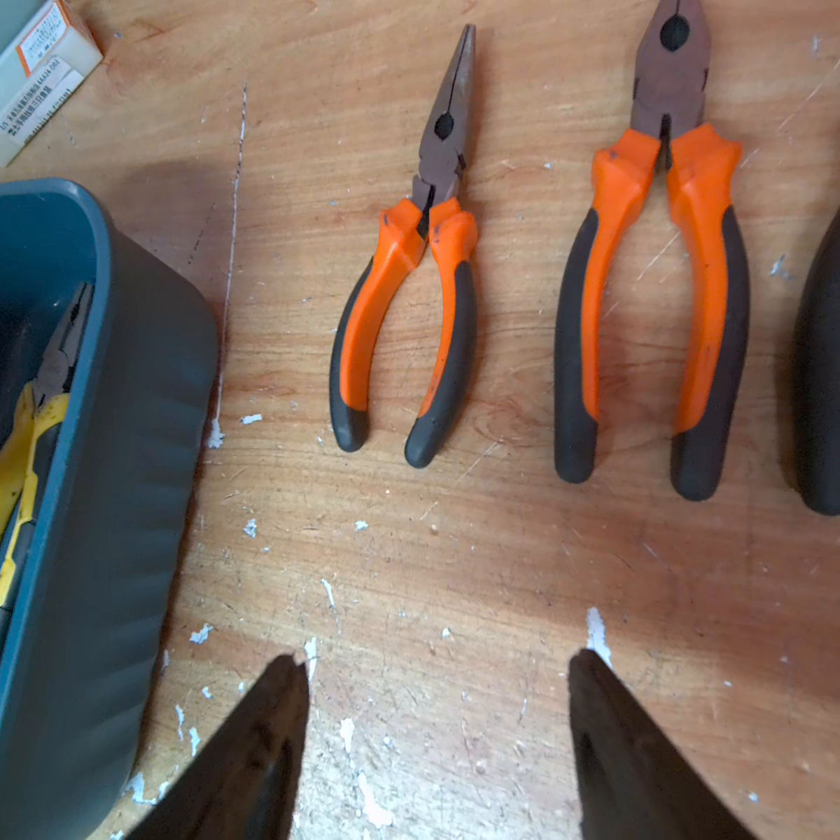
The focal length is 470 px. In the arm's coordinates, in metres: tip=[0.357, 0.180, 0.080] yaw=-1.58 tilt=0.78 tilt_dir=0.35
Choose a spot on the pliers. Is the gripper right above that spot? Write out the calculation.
Pliers: pixel (669, 138)
Where the gripper would land: (502, 626)
Offset right in the picture ~ 0.064 m
Offset up in the picture ~ 0.148 m
Picture right, in the arm's axes = (cos(yaw), sin(yaw)) = (cos(-1.58), sin(-1.58)) = (-0.009, -1.000)
Picture up, in the arm's axes = (-sin(yaw), cos(yaw)) = (1.000, -0.009)
Move = offset right * picture right + offset up * picture up = 0.064 * (-0.009, -1.000) + 0.148 * (1.000, -0.009) = (0.147, -0.065) m
Goal = tip + move = (0.357, 0.180) + (0.147, -0.065) = (0.504, 0.115) m
Length of the move = sqrt(0.147**2 + (-0.065)**2) = 0.161 m
Lined up (within 0.02 m)? 0.161 >= 0.02, so no
